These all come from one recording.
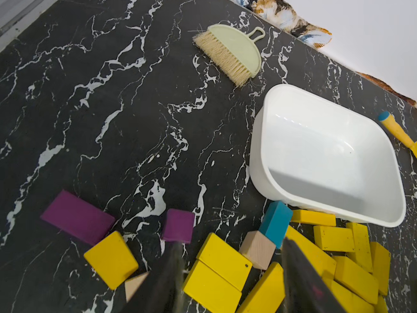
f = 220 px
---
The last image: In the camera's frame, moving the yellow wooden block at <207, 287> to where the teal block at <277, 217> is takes 3.3in to the right, 2.1in up and 1.9in forward.
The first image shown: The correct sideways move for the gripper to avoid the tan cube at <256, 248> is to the left.
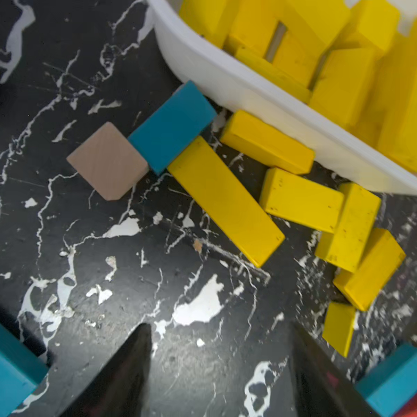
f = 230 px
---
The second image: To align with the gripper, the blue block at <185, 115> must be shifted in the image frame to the right.
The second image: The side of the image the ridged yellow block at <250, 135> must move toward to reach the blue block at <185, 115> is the left.
